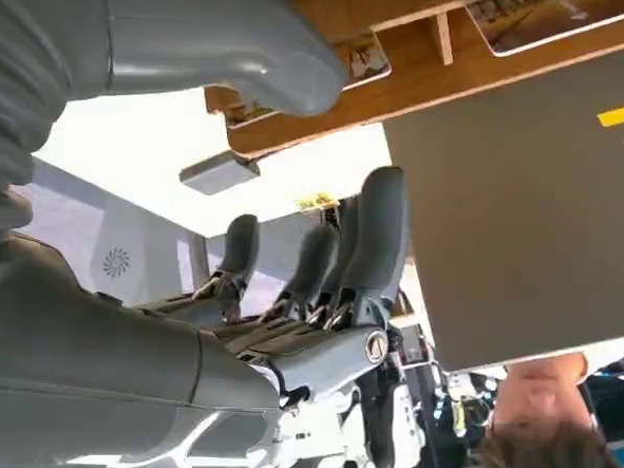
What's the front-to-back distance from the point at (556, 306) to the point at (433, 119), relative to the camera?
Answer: 9.3 centimeters
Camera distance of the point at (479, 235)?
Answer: 28.0 centimeters
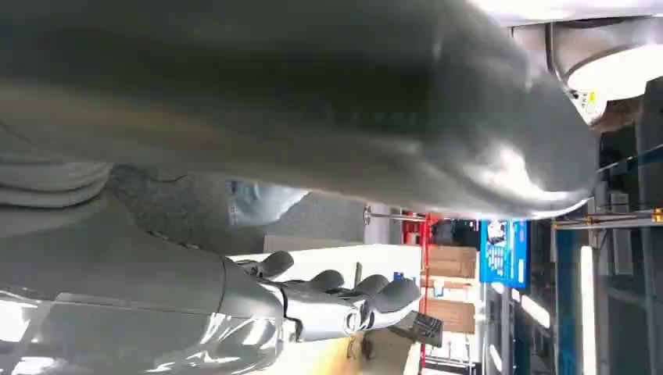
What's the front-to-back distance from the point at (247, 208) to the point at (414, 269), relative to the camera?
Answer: 64.6 centimeters
